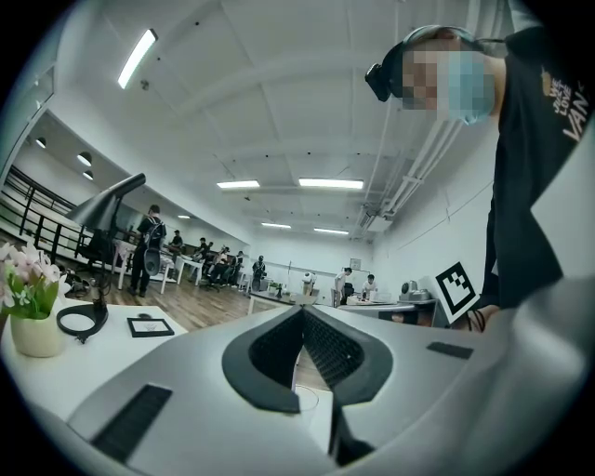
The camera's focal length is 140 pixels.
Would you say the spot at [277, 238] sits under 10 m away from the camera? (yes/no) yes
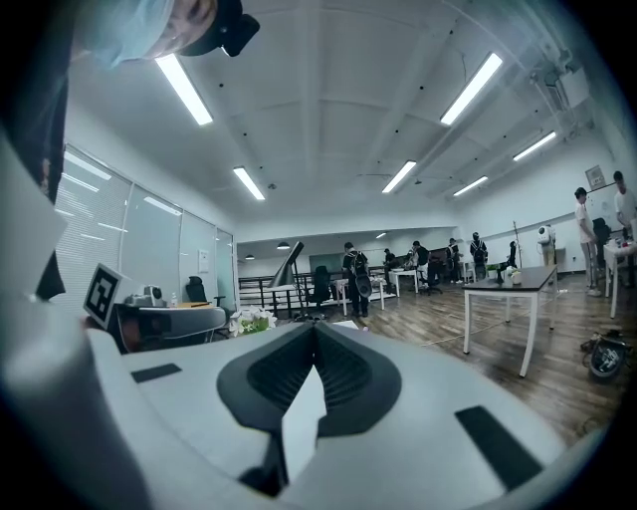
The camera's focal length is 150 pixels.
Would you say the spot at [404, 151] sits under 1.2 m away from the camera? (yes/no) no
